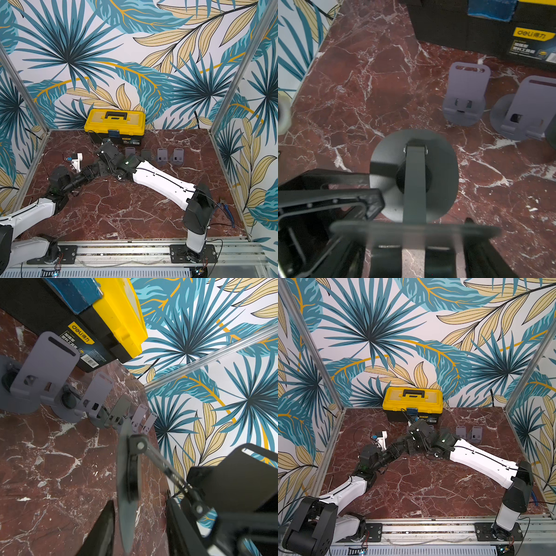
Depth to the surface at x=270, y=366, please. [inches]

27.3 inches or so.

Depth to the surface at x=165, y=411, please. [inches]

34.1 inches or so.

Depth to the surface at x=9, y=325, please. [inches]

10.1 inches or so.

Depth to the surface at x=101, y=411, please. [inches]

15.4 inches or so.

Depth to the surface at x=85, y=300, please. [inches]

9.3 inches or so.

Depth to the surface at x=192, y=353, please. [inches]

30.1 inches or so.

